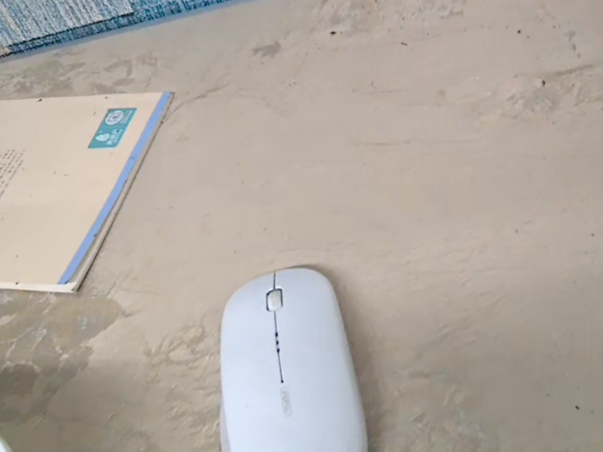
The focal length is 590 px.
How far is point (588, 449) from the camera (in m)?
0.239
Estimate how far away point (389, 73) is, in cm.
40.7
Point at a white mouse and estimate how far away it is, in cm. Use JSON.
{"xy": [293, 421], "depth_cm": 24.3}
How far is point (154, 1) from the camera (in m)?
0.551
